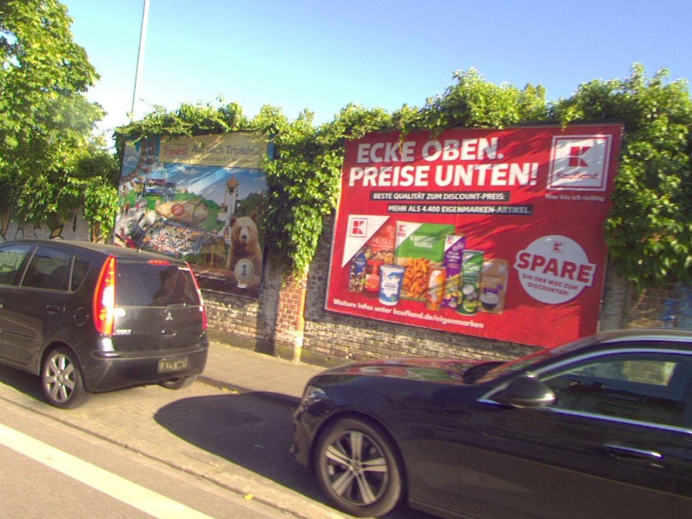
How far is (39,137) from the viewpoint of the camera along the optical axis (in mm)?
10272

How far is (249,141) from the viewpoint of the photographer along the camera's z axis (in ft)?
29.3

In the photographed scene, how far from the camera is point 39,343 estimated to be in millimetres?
5098

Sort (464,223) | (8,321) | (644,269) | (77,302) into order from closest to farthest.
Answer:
1. (77,302)
2. (8,321)
3. (644,269)
4. (464,223)

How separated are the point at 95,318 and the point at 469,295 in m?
4.49

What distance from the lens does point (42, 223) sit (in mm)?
11260

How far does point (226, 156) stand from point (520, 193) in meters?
4.74

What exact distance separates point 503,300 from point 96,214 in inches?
305

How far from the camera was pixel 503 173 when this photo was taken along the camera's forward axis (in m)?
7.06

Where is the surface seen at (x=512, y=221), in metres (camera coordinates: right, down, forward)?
(2.05, -0.45, 6.99)

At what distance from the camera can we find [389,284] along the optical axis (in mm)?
7666

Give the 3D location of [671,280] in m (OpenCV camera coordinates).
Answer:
(3.48, 0.23, 6.14)

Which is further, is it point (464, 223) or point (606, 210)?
point (464, 223)

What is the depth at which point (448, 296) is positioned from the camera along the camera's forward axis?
287 inches

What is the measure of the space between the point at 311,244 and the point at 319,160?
3.85ft

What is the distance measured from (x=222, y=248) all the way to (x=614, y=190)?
5.74 m

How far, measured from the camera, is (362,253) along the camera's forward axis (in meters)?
7.89

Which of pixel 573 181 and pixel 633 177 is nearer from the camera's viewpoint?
pixel 633 177

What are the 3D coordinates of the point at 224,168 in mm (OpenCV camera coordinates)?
(-2032, -1450, 9140)

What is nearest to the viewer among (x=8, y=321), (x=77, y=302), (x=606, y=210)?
(x=77, y=302)

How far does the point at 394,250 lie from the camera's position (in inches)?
301

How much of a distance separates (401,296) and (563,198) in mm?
2322

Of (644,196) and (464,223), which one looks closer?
(644,196)
